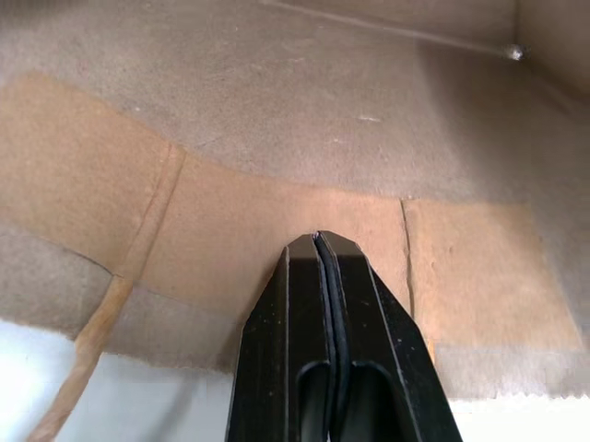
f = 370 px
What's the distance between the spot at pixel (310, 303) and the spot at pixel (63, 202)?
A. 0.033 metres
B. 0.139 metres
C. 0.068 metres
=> C. 0.068 metres
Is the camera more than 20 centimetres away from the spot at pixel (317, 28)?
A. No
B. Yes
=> A. No
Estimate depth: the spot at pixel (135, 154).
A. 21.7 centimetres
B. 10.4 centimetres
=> B. 10.4 centimetres
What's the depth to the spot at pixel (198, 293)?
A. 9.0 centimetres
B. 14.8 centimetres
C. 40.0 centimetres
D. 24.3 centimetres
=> A. 9.0 centimetres
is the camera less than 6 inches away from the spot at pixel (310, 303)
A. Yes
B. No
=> A. Yes
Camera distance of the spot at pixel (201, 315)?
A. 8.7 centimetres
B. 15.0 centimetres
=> A. 8.7 centimetres
